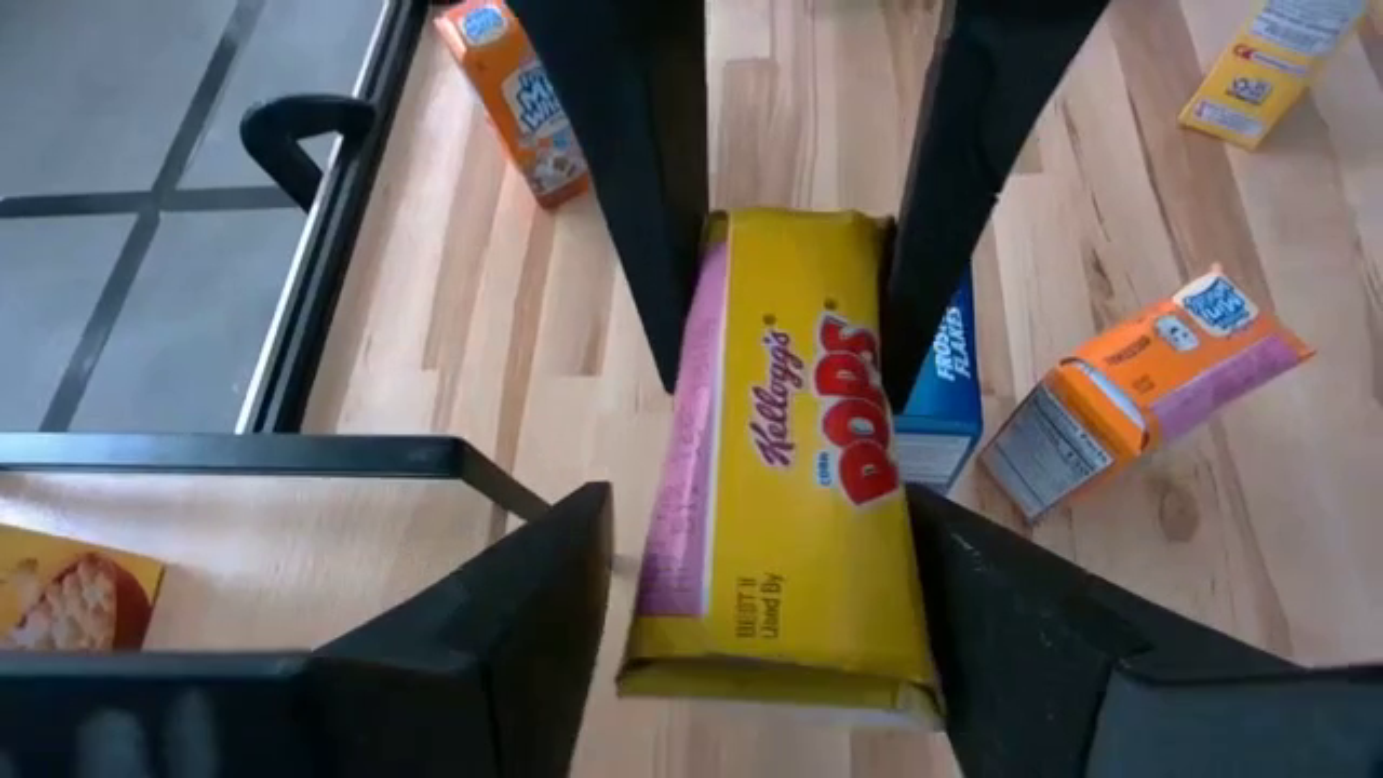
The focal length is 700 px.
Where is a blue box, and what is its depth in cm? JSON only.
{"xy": [938, 424], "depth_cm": 23.7}
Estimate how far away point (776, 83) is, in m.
0.477
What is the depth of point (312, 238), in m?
0.459
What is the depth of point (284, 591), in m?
0.220
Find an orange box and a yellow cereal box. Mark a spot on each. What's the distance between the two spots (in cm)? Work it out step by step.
Orange box: pixel (1146, 381), depth ≈ 22.8 cm
Yellow cereal box: pixel (781, 619), depth ≈ 8.0 cm
Gap in the image plane ≈ 14.1 cm
Depth gap = 22.8 - 8.0 = 14.8 cm
Total distance = √(gap in the image plane² + depth gap²) = √(14.1² + 14.8²) = 20.4 cm
